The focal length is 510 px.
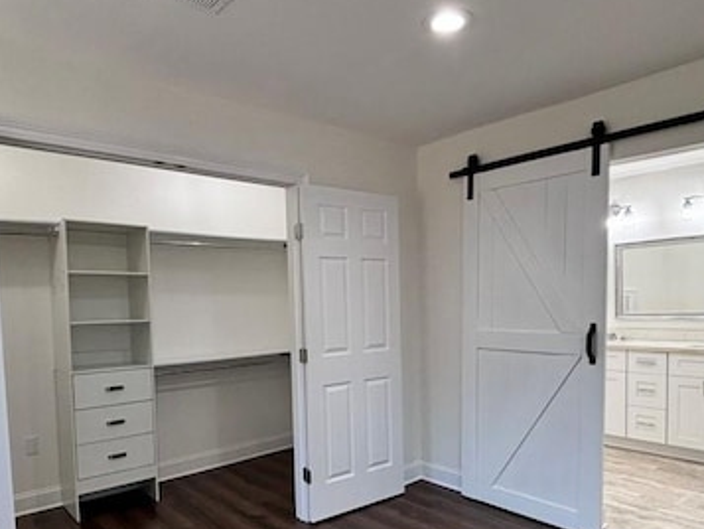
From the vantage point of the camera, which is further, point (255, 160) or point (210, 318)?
point (210, 318)

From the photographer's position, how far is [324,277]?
3.28 metres

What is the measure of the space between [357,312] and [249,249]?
5.38ft

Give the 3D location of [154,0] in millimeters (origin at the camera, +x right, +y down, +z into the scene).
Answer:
(-754, -977, 2089)

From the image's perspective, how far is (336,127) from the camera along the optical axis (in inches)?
140

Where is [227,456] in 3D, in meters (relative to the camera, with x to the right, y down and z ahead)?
(-1.10, 1.72, 4.29)

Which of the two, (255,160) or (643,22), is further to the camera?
(255,160)

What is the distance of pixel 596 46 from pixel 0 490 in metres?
3.28

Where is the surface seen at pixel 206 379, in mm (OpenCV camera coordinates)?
(-1255, 1015, 4241)

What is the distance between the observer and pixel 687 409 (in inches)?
162

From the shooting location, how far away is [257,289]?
4677 millimetres

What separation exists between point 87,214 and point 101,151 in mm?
1389

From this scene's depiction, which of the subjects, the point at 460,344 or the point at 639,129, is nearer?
the point at 639,129

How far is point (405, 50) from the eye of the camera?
2.52 meters

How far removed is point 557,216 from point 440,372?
1.41 meters

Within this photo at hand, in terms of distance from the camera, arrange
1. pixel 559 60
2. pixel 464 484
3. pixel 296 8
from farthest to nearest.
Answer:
pixel 464 484
pixel 559 60
pixel 296 8

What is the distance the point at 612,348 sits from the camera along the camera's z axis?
4.56m

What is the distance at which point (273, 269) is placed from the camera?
15.8ft

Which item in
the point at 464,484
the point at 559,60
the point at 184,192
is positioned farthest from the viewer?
the point at 184,192

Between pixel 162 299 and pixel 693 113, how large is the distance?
3685mm

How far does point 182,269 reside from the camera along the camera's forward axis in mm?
4241

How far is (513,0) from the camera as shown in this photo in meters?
2.14

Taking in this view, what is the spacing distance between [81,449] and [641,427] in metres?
4.53
